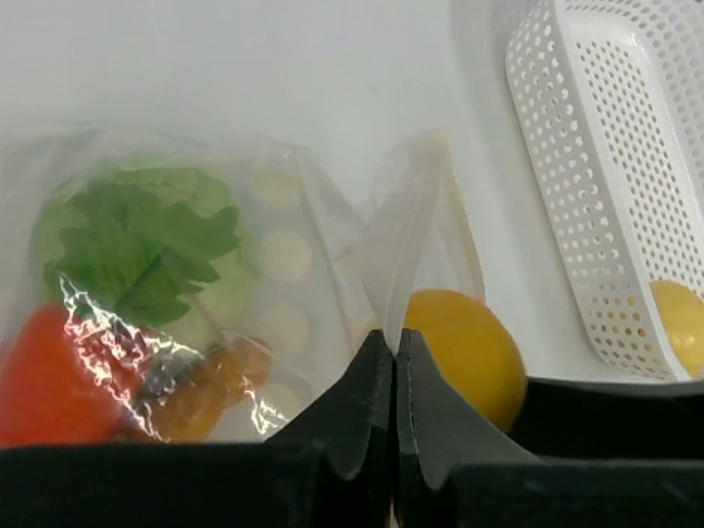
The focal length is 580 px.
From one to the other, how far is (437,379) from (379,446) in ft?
0.095

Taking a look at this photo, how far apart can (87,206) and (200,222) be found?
5.6 cm

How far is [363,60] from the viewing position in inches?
15.96

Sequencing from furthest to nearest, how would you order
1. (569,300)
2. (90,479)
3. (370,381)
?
(569,300) → (370,381) → (90,479)

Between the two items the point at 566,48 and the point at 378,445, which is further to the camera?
the point at 566,48

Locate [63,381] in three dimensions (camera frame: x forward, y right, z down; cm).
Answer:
(25.6, -12.3, 5.0)

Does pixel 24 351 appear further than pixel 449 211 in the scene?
No

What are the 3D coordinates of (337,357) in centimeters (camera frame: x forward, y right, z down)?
(36.0, -0.8, 5.7)

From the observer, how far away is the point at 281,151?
367mm

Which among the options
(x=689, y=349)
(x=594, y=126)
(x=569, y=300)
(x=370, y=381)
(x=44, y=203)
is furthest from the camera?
(x=569, y=300)

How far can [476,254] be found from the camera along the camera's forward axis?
41.7 centimetres

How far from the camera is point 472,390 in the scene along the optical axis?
180 millimetres

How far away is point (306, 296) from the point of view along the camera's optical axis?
35.9cm

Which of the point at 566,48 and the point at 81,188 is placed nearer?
the point at 81,188

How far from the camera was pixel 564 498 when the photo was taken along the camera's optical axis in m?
0.032

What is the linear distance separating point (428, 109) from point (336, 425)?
36.7cm

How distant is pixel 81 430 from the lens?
254 mm

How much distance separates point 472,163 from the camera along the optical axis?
432 mm

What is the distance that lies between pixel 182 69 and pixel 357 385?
29.7 cm

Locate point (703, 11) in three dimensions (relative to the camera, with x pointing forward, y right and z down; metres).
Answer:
(0.489, 0.308, -0.222)

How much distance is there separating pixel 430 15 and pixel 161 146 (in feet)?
0.755

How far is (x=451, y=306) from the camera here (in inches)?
7.73

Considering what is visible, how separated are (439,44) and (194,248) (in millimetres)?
250
